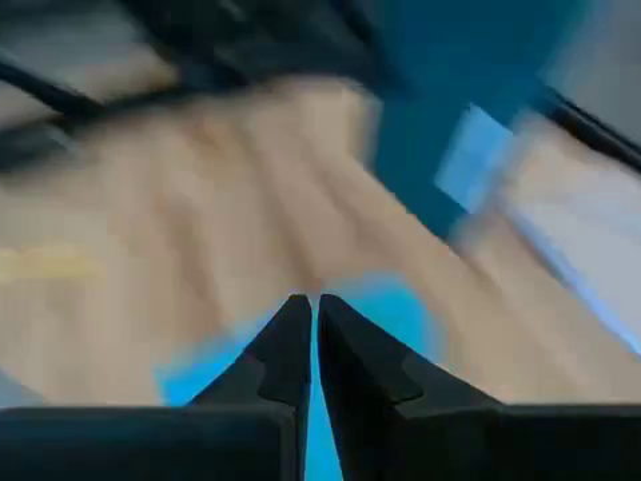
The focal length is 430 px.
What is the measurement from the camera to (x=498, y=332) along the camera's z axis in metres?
0.341

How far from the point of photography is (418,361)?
0.073 metres

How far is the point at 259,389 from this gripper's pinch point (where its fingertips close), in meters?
0.051

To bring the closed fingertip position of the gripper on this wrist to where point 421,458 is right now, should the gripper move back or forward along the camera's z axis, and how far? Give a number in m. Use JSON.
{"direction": "back", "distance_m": 0.058}

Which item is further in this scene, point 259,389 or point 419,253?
point 419,253

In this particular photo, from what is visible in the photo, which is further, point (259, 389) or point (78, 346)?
point (78, 346)

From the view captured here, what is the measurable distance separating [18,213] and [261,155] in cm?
29.8

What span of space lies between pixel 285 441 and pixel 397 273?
1.174 ft

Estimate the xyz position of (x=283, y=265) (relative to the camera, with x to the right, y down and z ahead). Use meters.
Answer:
(-0.035, 0.023, 0.400)

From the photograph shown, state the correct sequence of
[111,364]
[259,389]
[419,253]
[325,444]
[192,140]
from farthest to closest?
[192,140]
[419,253]
[111,364]
[325,444]
[259,389]

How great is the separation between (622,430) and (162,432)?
0.037 m

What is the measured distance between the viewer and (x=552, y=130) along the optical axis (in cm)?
51.6

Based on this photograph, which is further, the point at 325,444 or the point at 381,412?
the point at 325,444

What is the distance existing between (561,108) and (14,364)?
2.025ft

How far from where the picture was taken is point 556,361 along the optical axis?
0.323 metres

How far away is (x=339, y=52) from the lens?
28.2cm

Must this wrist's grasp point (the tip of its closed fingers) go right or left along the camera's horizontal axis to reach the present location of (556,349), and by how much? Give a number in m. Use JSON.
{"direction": "right", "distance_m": 0.170}

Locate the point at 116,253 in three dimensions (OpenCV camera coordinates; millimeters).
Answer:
(-208, 13, 424)

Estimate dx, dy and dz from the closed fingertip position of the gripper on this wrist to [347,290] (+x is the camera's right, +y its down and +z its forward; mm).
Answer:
(23, 24, 266)

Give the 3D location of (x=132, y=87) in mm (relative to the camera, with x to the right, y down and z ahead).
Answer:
(-295, -241, 653)

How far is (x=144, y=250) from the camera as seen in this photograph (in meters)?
0.425

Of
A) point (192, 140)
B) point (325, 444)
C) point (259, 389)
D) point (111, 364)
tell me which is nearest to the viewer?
point (259, 389)

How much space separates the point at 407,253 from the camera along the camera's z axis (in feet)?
1.315

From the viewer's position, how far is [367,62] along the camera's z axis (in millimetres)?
277

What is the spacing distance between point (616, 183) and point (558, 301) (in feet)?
0.541

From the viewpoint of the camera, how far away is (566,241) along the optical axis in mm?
385

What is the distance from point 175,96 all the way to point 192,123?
0.201 ft
